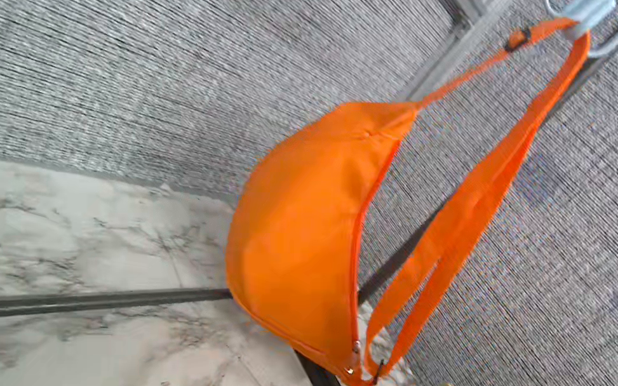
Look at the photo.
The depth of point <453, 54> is 778 mm.
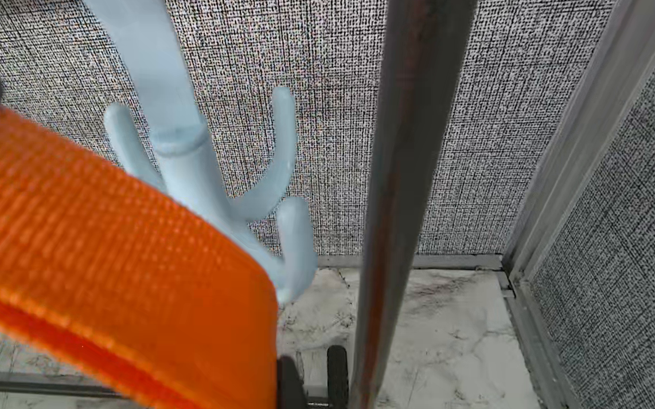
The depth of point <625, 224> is 466 mm.
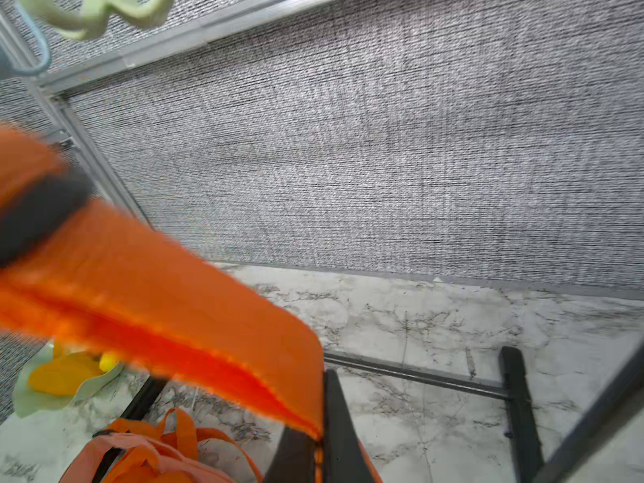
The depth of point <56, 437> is 485 mm.
